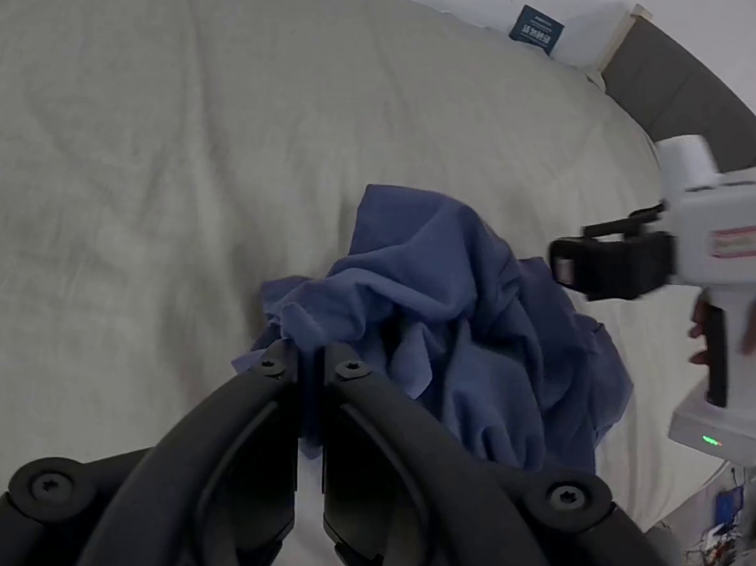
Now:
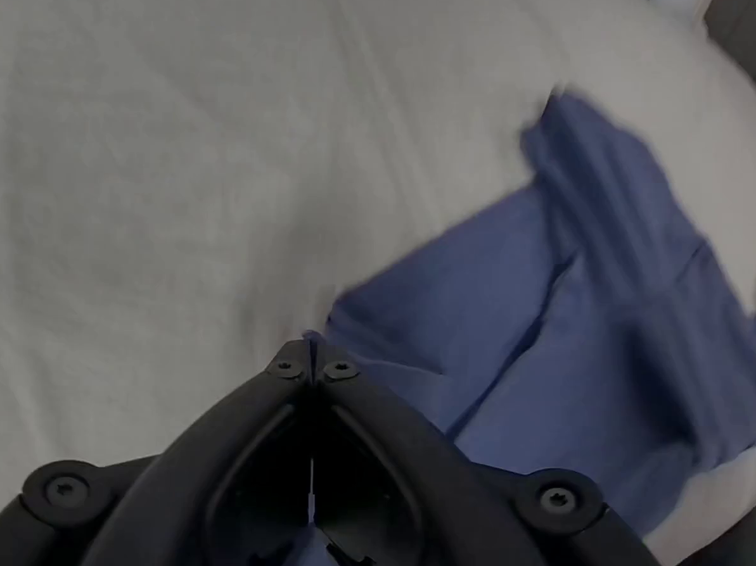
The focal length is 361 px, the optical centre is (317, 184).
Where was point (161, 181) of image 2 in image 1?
[19, 206]
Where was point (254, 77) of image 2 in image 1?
[105, 125]
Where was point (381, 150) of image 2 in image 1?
[189, 193]
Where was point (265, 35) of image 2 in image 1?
[126, 88]
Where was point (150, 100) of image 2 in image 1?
[24, 138]
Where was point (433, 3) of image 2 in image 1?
[287, 62]
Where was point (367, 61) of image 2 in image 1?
[203, 115]
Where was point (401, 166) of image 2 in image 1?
[203, 207]
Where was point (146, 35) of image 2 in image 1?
[34, 79]
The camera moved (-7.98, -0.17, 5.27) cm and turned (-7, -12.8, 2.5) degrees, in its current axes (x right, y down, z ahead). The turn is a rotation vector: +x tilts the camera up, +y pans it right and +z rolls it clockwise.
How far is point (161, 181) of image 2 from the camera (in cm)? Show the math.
Match in image 1: (19, 206)
Lens distortion: too large to triangulate
Depth ≈ 21.3 cm
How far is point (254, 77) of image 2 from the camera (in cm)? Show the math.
Match in image 1: (105, 125)
Lens distortion: too large to triangulate
Depth ≈ 26.8 cm
